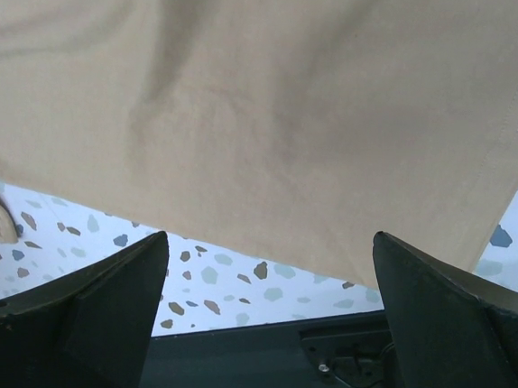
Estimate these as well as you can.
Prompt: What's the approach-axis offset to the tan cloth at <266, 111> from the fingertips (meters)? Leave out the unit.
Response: 0.10

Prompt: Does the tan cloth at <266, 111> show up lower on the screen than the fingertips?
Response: no

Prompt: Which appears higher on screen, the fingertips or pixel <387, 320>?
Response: the fingertips

